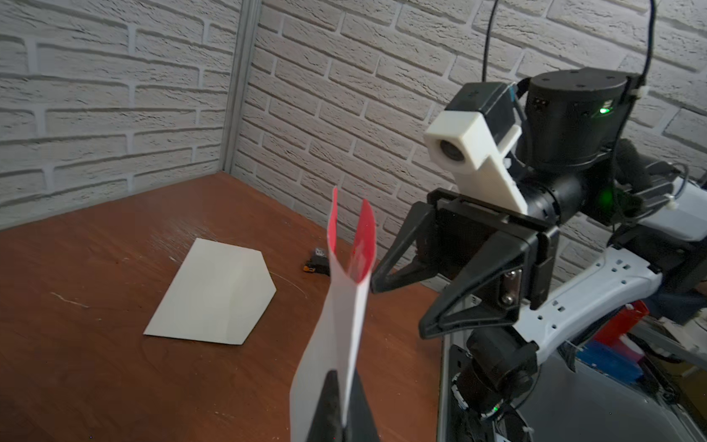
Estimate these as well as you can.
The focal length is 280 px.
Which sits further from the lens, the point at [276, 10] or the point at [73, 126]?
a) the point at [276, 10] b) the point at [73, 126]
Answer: a
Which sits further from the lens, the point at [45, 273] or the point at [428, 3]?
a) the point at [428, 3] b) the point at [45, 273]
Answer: a
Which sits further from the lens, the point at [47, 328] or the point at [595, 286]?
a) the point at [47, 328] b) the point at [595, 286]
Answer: b
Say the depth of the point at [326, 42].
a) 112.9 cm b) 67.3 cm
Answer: b
